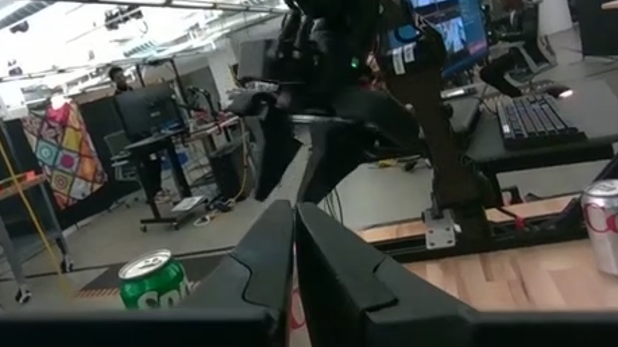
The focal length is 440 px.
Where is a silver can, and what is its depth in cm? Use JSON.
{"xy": [610, 197], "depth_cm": 57.4}
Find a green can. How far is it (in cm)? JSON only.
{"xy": [155, 286], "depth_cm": 41.3}
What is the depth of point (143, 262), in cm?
44.2
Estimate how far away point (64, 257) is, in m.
4.404
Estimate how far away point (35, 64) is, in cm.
509.6
